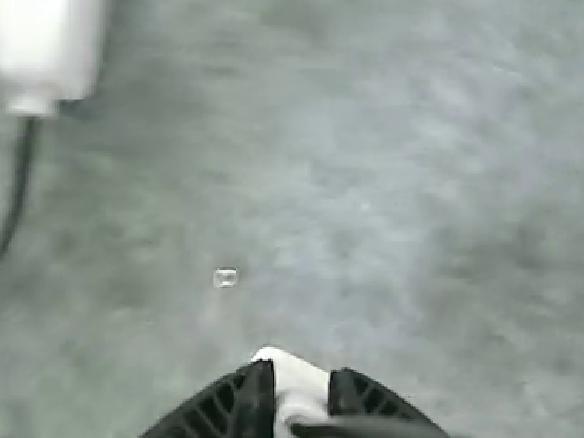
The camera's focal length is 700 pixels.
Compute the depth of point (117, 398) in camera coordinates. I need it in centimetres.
22.2 cm
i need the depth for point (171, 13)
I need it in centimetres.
23.1 cm
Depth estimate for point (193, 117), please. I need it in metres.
0.228 m
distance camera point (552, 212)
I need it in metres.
0.219 m
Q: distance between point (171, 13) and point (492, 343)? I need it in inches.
5.8 in
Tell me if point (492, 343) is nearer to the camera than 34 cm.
Yes
